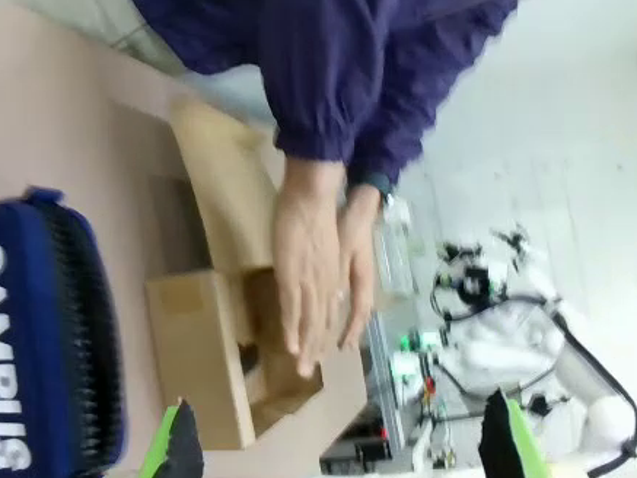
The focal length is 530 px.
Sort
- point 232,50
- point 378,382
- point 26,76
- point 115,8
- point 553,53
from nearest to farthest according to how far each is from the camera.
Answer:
point 26,76 → point 115,8 → point 232,50 → point 378,382 → point 553,53

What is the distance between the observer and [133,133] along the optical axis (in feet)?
1.81

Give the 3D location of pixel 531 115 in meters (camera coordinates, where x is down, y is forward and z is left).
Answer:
(-0.837, 3.318, -1.441)

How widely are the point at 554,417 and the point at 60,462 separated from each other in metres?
3.58

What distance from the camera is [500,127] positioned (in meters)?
3.38

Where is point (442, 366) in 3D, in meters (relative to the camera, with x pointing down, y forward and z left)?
(0.515, 2.061, -0.504)

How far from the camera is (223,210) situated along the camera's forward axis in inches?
21.65

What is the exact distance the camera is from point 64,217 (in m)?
0.33

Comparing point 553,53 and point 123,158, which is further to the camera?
point 553,53

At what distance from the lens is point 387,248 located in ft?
7.81

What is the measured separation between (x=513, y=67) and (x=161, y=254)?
3383 mm

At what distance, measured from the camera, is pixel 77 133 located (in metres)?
0.47

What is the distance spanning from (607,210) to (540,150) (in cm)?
61.2

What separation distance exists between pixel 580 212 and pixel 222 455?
10.720 feet

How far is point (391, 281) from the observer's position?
7.739ft

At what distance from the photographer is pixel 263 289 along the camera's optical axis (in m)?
0.74

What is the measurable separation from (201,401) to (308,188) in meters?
0.23

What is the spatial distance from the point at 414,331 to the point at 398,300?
25.8cm

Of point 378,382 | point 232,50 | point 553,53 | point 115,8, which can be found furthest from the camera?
point 553,53

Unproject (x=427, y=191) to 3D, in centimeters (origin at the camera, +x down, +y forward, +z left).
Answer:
(-32.3, 353.1, -74.3)

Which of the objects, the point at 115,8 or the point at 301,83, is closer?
the point at 301,83

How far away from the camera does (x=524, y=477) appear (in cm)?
10.1

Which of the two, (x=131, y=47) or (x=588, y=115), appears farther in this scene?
(x=588, y=115)
